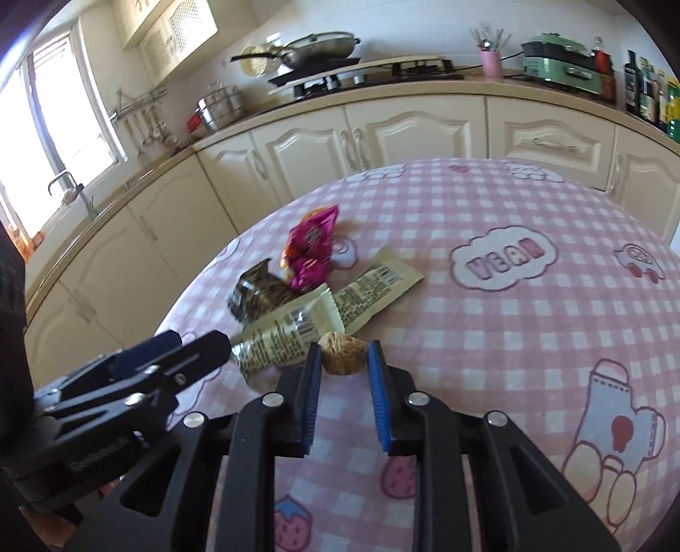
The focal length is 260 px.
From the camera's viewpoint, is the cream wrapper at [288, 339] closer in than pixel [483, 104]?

yes

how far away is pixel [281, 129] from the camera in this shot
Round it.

31 inches

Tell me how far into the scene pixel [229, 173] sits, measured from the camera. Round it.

41 inches

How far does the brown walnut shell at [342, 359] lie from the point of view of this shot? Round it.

5 inches

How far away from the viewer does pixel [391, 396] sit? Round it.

3 inches

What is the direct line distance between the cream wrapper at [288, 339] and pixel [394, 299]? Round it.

3 inches

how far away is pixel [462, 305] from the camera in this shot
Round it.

6 inches

